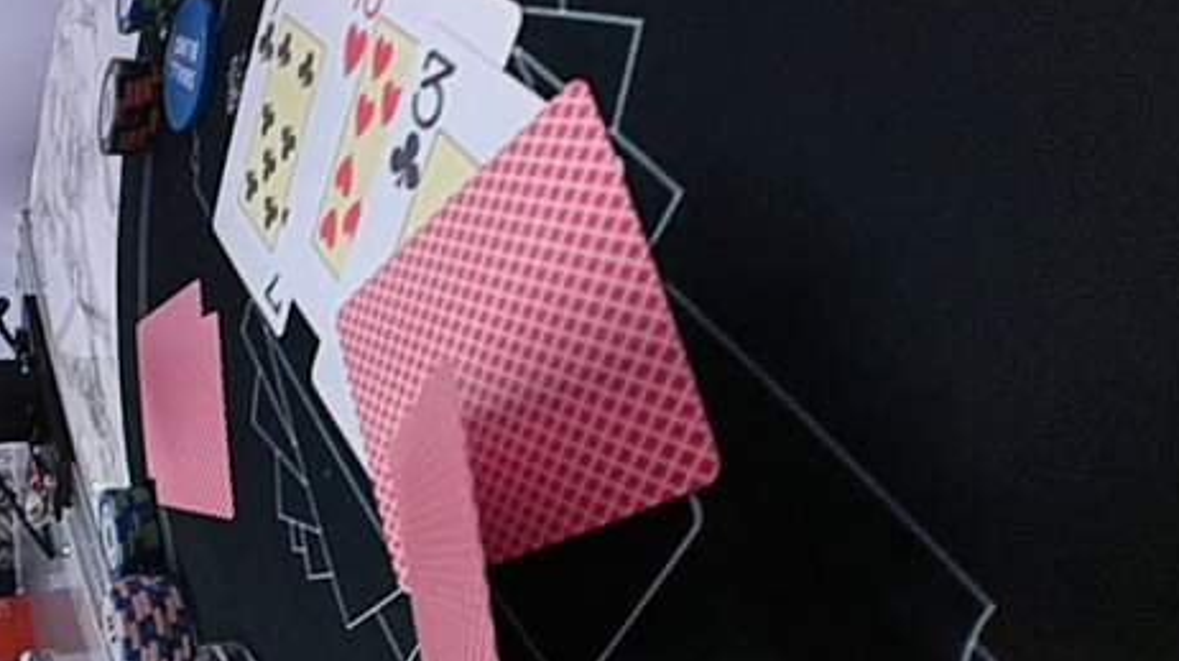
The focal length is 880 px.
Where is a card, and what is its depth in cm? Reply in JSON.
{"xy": [526, 287], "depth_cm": 14.1}
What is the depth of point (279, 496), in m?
0.226
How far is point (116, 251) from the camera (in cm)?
38.7
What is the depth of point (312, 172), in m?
0.203
